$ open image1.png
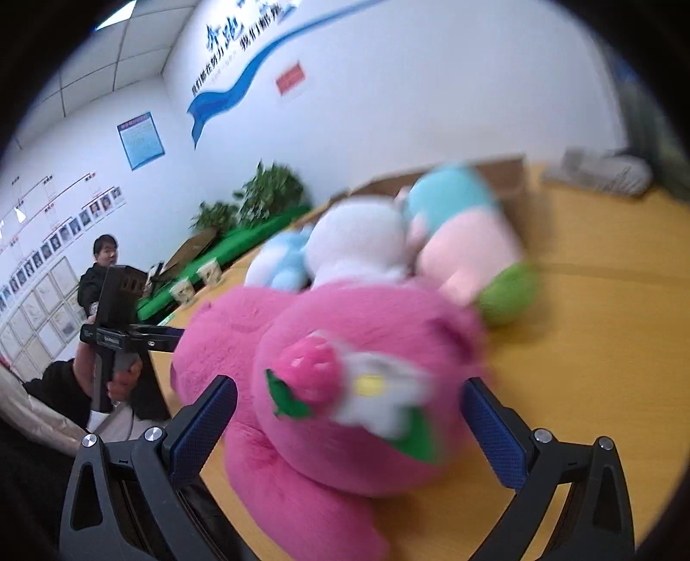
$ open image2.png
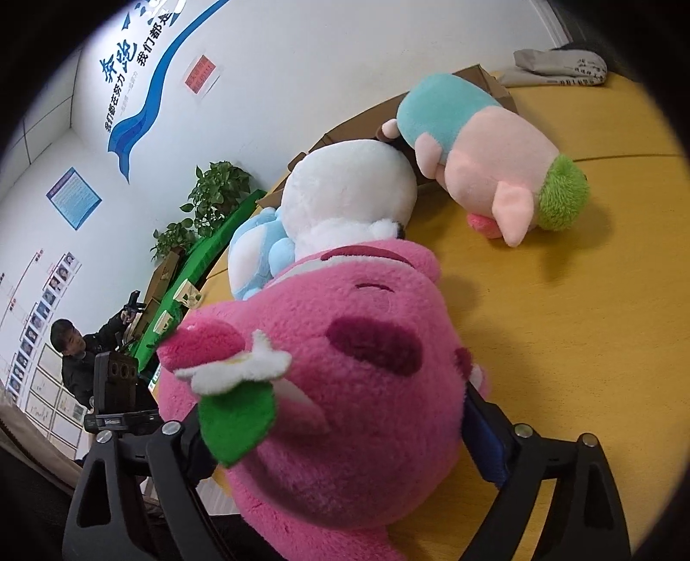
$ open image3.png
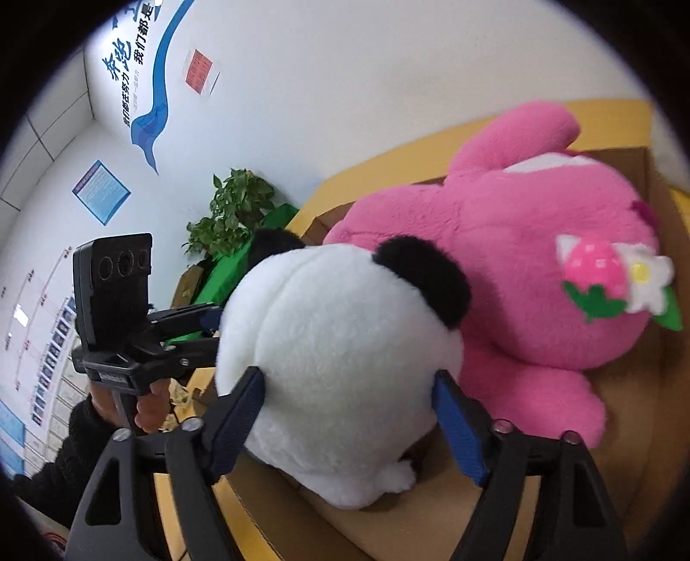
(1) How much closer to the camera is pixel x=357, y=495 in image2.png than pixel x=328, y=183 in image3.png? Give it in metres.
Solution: 0.822
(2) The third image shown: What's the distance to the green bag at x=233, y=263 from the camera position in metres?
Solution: 1.207
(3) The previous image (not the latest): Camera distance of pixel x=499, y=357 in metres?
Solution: 0.146
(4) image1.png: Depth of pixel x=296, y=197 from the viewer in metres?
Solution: 1.533
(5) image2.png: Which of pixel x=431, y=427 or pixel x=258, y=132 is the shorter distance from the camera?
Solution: pixel x=431, y=427
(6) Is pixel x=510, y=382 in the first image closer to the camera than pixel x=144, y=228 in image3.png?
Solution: Yes
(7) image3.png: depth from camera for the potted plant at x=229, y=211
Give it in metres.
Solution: 1.112
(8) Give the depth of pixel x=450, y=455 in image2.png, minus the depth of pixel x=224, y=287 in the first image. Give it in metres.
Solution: -0.609
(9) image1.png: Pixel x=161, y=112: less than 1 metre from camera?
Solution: No
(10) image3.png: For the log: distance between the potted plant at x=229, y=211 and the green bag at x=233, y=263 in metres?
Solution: 0.254
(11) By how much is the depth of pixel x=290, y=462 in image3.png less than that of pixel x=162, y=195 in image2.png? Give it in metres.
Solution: 1.574
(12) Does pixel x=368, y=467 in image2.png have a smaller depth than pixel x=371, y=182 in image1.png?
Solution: Yes
